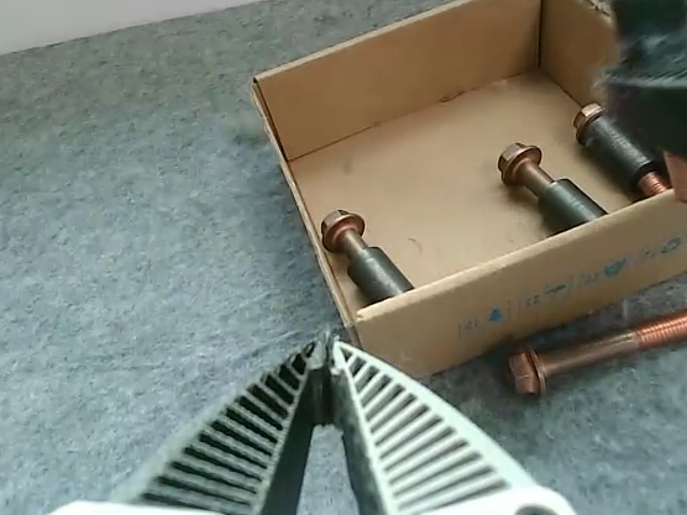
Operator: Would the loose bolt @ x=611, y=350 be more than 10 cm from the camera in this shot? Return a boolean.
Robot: True
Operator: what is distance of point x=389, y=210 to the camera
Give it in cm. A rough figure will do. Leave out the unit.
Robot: 26
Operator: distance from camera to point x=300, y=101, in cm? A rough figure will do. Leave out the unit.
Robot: 28
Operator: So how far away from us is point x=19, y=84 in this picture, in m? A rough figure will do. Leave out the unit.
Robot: 0.43
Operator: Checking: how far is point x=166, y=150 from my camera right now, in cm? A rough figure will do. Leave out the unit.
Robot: 34
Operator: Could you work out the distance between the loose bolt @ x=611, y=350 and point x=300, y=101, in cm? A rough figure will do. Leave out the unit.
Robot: 18
